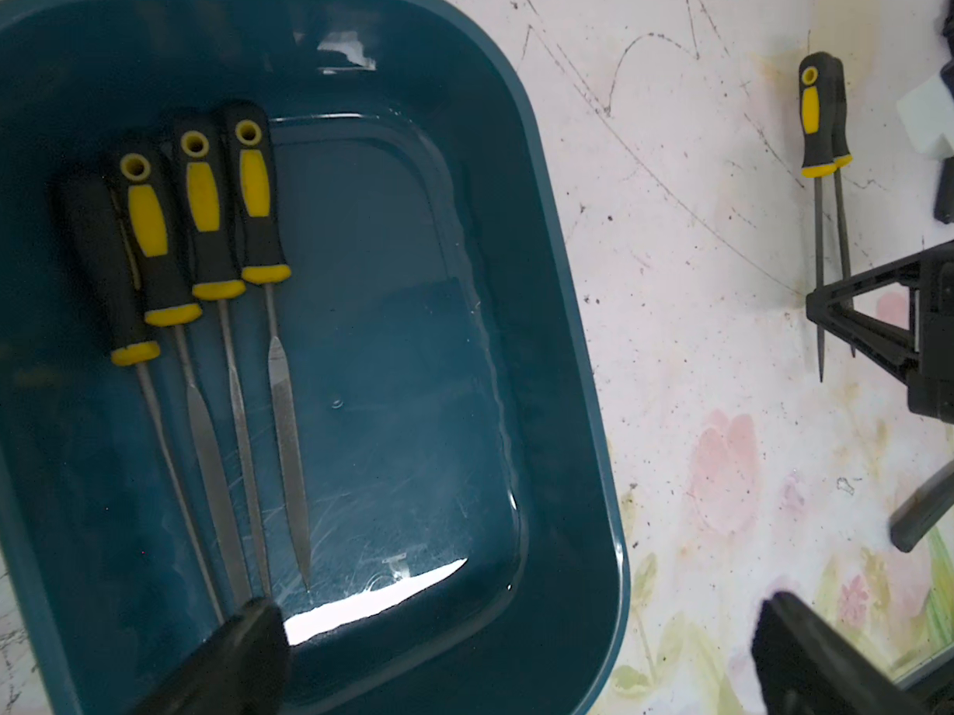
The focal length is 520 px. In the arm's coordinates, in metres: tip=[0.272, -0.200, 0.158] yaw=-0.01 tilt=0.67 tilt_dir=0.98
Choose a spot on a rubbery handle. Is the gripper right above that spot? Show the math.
Rubbery handle: at (254, 200)
Spot straight below the gripper: (391, 482)
Gap right in the picture ≈ -0.054 m
Gap up in the picture ≈ 0.103 m
Picture right, in the arm's axes = (cos(yaw), sin(yaw)) = (cos(-0.01), sin(-0.01)) = (1.000, -0.010)
Picture up, in the arm's axes = (-sin(yaw), cos(yaw)) = (0.010, 1.000)
Move = gap right · picture right + gap up · picture up = -0.054 · (1.000, -0.010) + 0.103 · (0.010, 1.000) = (-0.053, 0.104) m
Goal = tip + move = (0.272, -0.200) + (-0.053, 0.104) = (0.219, -0.096) m
Length of the move = √((-0.053)² + 0.104²) = 0.117 m
Lined up (within 0.02 m)? 0.117 ≥ 0.02, so no
